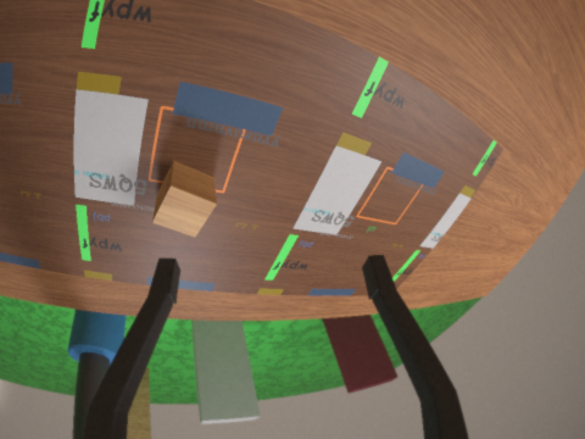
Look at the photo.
Give me the range from the camera to the cube seen at (184, 200).
[A] 178 millimeters
[B] 345 millimeters

[A]

how far away is the spot at pixel (138, 133) from the camera in this shot
[A] 70 millimeters
[B] 170 millimeters
[C] 45 millimeters
[D] 109 millimeters

[B]

How far does the camera sit from the spot at pixel (21, 18)?
[A] 85 millimeters
[B] 186 millimeters
[C] 408 millimeters

[A]

